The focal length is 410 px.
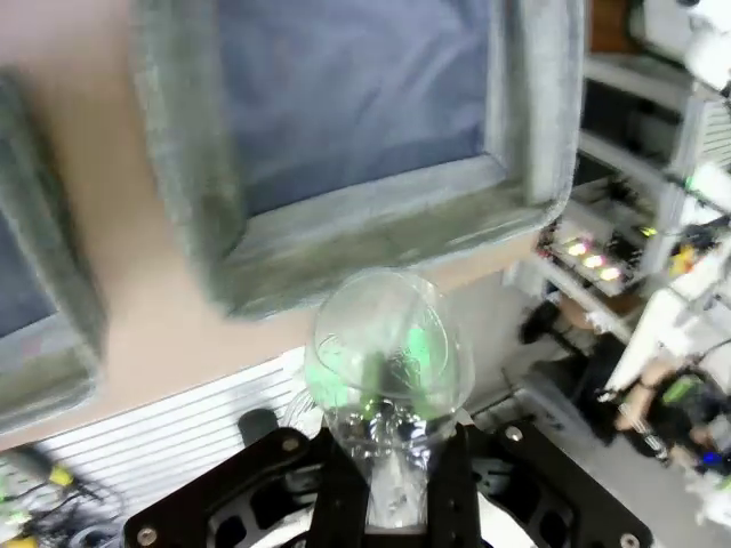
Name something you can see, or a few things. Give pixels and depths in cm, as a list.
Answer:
- bottle [386,363]: 10.5 cm

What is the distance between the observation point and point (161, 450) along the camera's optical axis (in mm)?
602

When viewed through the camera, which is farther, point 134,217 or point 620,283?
point 620,283

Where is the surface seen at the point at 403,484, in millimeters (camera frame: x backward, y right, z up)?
(-86, 8, -47)

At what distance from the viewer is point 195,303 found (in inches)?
12.68

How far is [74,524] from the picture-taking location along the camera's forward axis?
590 mm

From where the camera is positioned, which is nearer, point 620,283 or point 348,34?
point 348,34

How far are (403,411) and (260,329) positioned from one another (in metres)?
0.292

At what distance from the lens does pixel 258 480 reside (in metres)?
0.089

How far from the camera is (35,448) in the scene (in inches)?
18.86

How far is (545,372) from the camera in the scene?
2.349 meters

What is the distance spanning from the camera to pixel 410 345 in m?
0.109

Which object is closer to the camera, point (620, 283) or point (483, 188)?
point (483, 188)

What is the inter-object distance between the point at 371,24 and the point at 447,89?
0.085 m

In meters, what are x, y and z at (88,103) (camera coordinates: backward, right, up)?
(-0.202, -0.178, 0.111)

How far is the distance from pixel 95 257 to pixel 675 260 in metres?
1.532

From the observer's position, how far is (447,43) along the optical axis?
27.4 cm

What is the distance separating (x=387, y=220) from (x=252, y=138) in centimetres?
12.8
